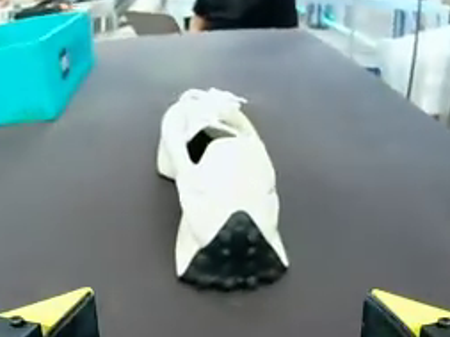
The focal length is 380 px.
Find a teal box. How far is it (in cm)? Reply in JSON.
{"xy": [16, 72], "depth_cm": 53.1}
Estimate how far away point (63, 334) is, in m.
0.080
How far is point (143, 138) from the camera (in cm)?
52.4
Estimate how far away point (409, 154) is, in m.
0.484
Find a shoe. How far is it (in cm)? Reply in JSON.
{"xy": [239, 220], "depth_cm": 25.2}
